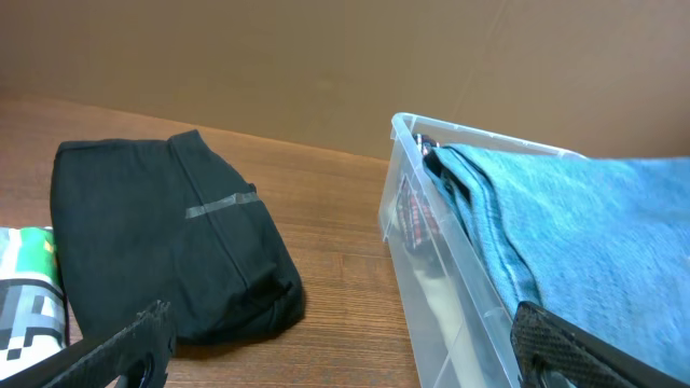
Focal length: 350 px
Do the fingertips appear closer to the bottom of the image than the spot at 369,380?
no
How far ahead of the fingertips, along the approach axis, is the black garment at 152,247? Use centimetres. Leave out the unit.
16.1
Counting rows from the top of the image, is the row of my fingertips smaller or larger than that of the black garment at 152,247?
larger
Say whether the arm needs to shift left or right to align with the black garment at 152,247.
left
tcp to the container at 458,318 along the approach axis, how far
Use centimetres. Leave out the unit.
9.4
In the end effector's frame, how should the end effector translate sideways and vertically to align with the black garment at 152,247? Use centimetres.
15.5 to the left and 8.8 down
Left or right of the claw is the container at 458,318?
right
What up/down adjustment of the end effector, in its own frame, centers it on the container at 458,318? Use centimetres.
9.6 down
